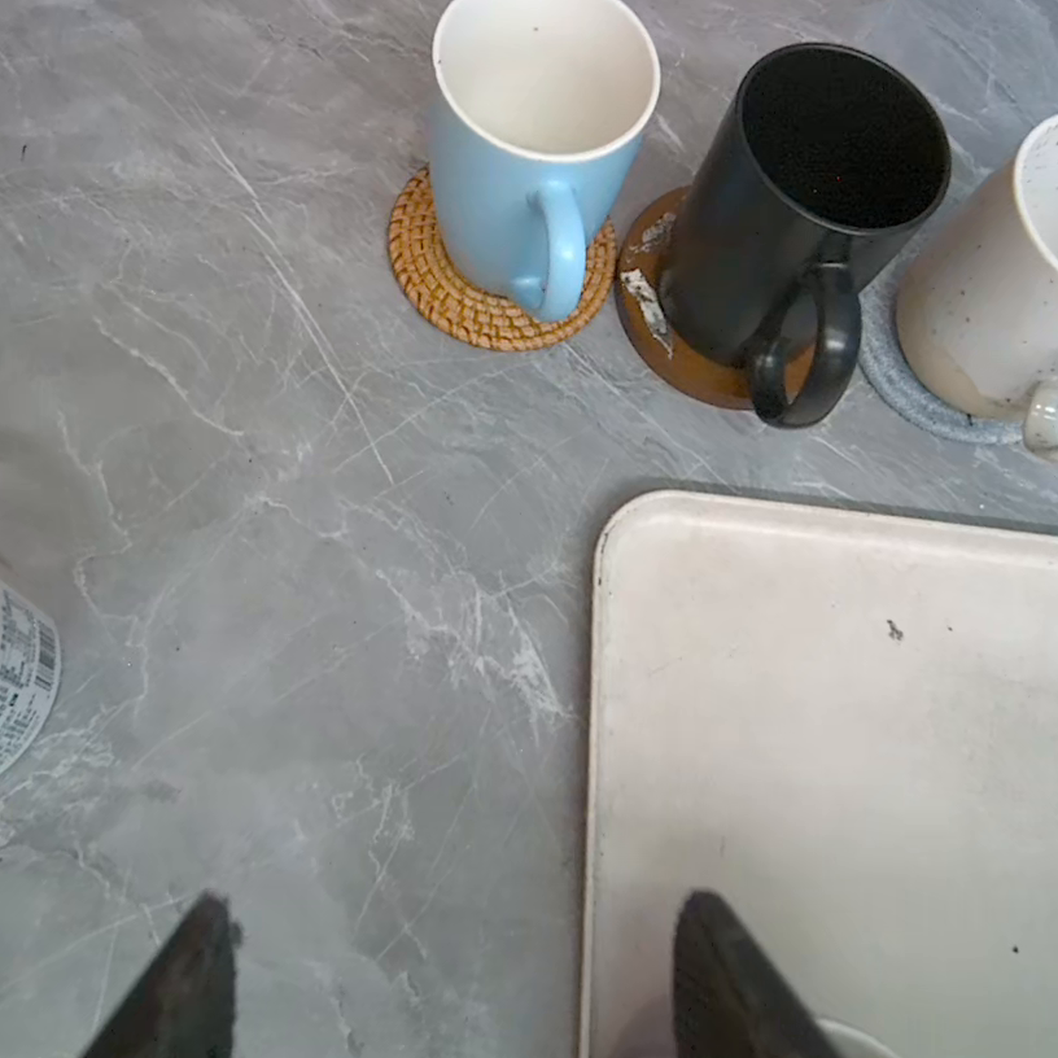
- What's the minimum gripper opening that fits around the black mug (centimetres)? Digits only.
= 7.3
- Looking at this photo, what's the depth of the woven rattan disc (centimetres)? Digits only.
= 39.2
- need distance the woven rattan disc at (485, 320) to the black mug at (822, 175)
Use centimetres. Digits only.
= 15.6
